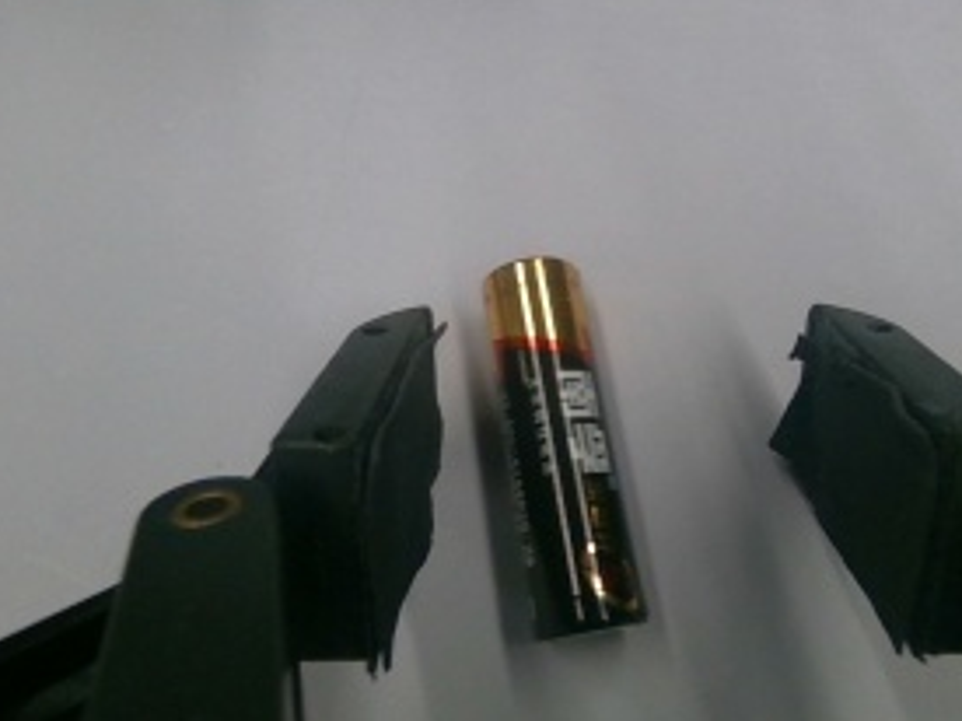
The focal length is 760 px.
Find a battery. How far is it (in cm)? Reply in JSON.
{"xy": [568, 442], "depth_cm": 9.5}
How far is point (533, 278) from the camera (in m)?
0.104
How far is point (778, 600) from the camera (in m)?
0.101
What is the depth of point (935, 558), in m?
0.065
